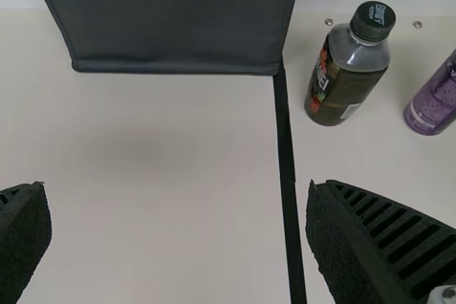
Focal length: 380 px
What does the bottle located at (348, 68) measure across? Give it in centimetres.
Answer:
7.2 centimetres.
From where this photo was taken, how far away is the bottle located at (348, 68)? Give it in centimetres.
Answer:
40.5 centimetres.
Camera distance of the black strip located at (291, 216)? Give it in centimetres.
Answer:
45.6 centimetres.
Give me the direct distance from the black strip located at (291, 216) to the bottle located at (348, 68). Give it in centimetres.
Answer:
18.2 centimetres.
